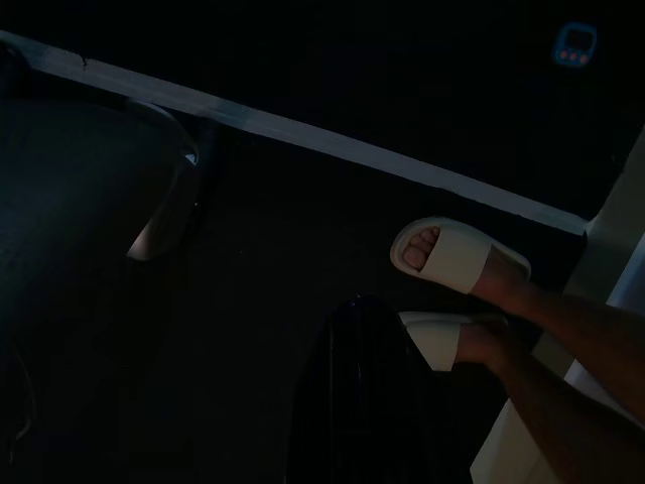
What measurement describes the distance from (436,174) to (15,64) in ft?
2.015

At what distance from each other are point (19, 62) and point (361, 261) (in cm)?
55.4

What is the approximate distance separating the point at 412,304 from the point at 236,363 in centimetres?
31.6

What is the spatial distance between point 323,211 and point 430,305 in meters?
0.251

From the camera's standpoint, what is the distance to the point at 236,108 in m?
0.588

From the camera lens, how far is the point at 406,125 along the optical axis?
62.2 centimetres

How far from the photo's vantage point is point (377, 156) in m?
0.629

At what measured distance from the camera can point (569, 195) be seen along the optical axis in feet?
2.255

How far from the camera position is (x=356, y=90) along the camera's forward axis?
60.1 centimetres

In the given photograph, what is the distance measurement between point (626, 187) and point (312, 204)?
527 mm

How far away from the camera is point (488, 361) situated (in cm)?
67.1

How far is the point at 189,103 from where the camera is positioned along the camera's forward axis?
579 millimetres

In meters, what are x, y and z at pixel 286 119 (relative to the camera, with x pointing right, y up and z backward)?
(-0.053, 0.170, -0.599)

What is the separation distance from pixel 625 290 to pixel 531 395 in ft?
0.845

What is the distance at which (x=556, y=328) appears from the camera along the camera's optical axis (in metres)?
0.560

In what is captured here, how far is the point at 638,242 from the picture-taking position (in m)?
0.657

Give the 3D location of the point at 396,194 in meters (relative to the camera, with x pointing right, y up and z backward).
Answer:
(0.118, 0.065, -0.651)

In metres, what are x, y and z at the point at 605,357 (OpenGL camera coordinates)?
(0.337, -0.146, -0.483)
